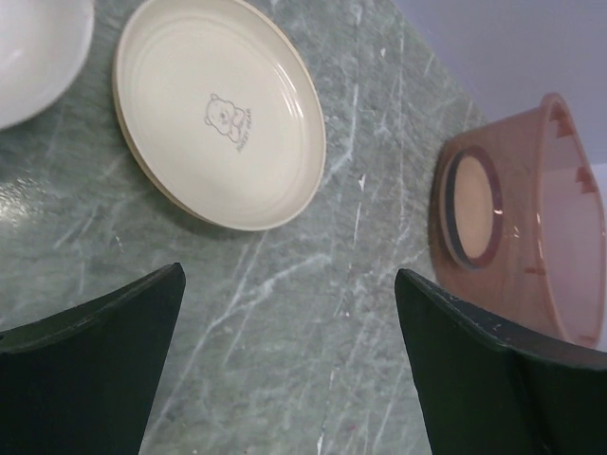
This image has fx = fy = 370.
In this image, the depth of pixel (166, 434) is roughly 0.284 m.
The distance from the camera to pixel (419, 63) is 0.578 m.
Out of pixel (309, 337) and pixel (234, 431), the one further from the camera is pixel (309, 337).
